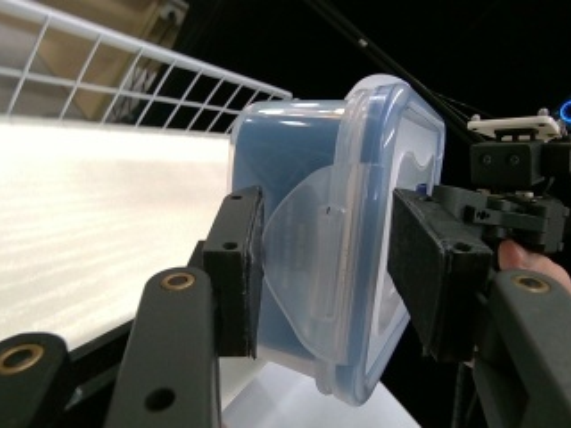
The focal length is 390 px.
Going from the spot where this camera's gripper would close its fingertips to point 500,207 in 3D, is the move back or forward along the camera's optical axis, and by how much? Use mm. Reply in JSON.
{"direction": "forward", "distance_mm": 87}

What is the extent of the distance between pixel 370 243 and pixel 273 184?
1.52 inches

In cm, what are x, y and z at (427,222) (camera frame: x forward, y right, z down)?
(8.7, 3.2, 0.2)

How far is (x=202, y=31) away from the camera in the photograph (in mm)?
1347

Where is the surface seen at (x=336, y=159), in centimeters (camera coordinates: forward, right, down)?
(10.9, 1.4, -1.5)

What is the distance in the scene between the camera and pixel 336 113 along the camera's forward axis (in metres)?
0.115

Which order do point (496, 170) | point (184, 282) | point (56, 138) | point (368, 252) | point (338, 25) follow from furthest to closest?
1. point (338, 25)
2. point (496, 170)
3. point (56, 138)
4. point (368, 252)
5. point (184, 282)

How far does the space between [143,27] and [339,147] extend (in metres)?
1.661

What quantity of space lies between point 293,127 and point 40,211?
110 millimetres

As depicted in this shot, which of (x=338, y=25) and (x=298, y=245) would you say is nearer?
(x=298, y=245)

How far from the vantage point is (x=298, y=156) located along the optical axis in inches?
4.70

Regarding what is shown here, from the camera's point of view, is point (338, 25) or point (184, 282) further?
point (338, 25)

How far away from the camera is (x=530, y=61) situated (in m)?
0.988

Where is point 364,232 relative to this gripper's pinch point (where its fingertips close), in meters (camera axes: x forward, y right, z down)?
(-0.011, 0.010, -0.003)

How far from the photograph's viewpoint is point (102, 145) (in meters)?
0.210

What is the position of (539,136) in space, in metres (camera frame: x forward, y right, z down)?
(0.250, 0.166, -0.051)

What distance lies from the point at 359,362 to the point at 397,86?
8.0 centimetres

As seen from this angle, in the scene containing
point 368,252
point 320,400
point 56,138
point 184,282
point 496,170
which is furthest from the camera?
point 320,400

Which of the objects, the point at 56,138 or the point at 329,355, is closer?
the point at 329,355

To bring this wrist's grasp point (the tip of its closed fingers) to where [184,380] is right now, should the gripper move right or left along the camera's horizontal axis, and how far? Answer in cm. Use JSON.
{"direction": "left", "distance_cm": 2.4}

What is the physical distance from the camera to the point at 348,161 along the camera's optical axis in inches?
4.12

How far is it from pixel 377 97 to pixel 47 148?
0.157 m

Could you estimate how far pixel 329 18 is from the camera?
1169mm

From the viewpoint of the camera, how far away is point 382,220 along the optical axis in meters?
0.105

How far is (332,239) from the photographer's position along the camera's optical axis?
108 millimetres

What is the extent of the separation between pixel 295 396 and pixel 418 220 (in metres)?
0.413

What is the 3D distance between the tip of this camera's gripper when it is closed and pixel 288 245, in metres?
0.013
